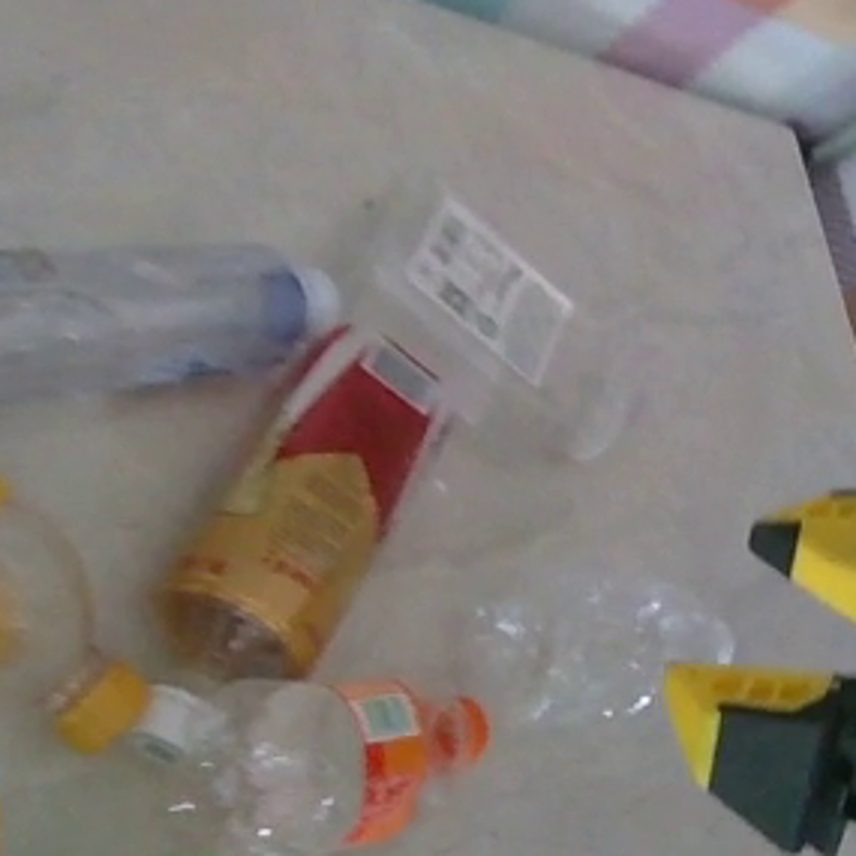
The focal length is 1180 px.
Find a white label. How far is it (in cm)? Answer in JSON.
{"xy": [497, 295], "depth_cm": 56.8}
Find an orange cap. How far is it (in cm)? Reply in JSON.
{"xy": [100, 710], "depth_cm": 38.3}
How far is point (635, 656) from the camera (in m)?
0.601
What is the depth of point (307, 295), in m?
0.504
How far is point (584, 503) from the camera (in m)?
0.624
